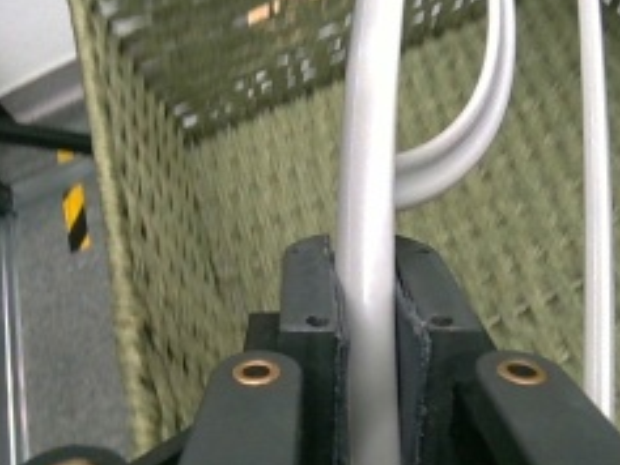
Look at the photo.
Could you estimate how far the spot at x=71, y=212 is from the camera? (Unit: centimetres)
119.1 cm.
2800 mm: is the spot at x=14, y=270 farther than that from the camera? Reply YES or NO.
NO.
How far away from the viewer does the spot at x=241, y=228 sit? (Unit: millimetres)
304 mm.
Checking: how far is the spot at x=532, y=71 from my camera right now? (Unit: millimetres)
312 mm.
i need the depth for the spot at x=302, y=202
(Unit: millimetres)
304 mm.
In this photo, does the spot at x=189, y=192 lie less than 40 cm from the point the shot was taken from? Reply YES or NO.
YES.
